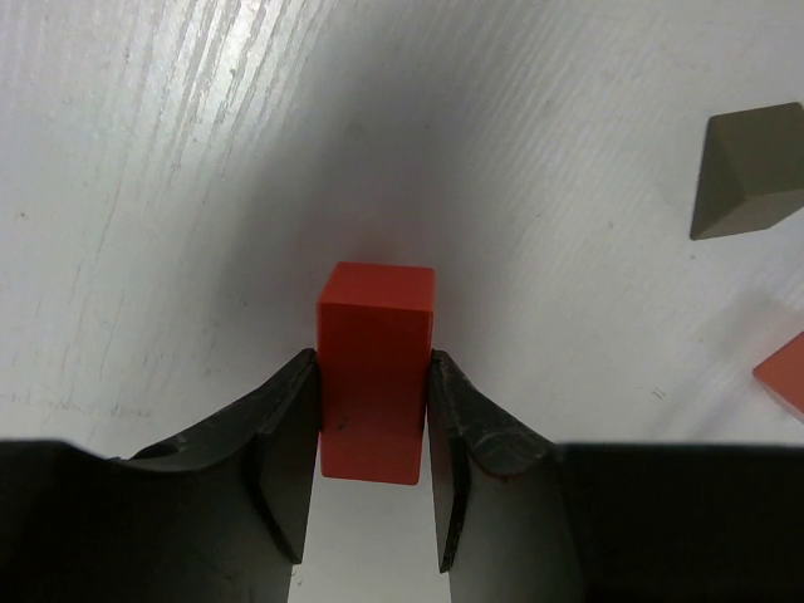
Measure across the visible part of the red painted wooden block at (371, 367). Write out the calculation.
True span ≈ 6.4 cm
Edge pixels: (363, 480), (379, 263)
Span in pixels = √((379 - 363)² + (480 - 263)²) = 218 px
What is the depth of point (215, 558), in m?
0.064
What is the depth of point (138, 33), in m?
0.119
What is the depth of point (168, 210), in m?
0.139
